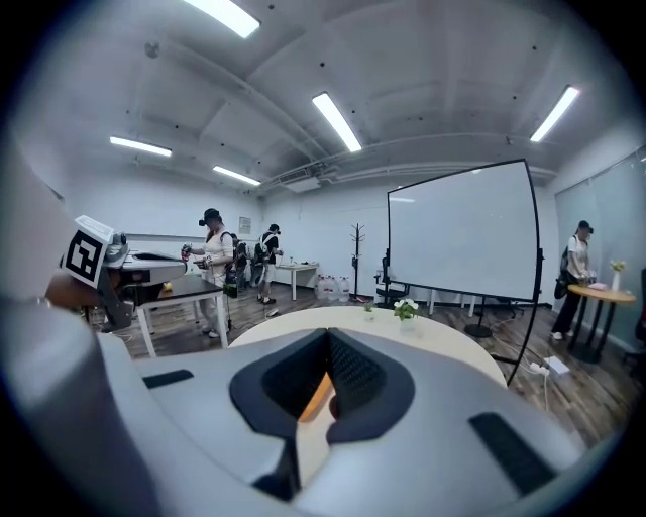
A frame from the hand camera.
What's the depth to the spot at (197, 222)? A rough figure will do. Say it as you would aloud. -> three hundred forty-one centimetres
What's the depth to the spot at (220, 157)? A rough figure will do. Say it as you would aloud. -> two hundred ninety-two centimetres
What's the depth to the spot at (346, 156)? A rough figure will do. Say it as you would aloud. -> three hundred eleven centimetres
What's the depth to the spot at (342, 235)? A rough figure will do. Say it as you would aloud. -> three hundred seventy centimetres
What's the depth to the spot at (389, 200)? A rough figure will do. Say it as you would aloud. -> one hundred forty centimetres
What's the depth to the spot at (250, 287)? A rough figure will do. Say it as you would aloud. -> four hundred nineteen centimetres
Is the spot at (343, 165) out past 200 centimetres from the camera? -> yep
